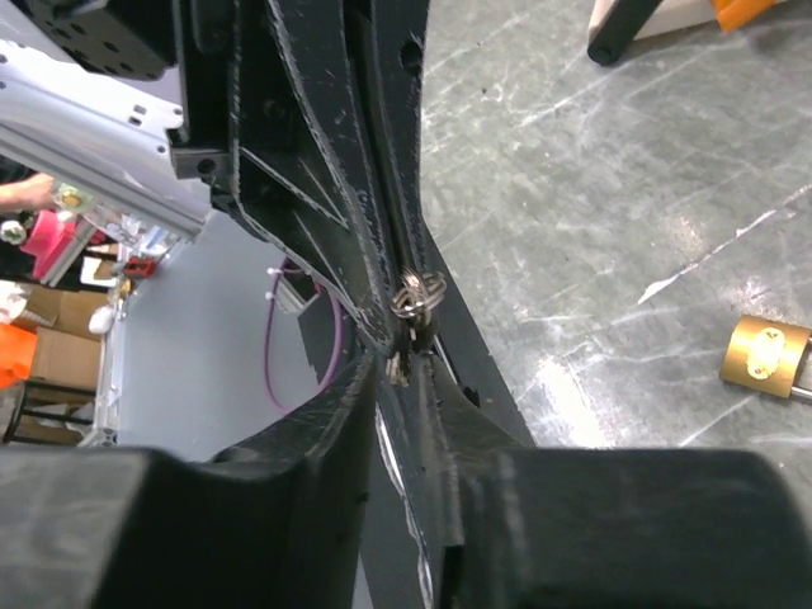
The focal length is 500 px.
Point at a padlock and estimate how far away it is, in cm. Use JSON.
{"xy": [765, 349], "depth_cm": 24.7}
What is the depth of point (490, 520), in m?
0.046
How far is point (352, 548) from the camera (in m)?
0.113
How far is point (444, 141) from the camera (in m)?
0.482
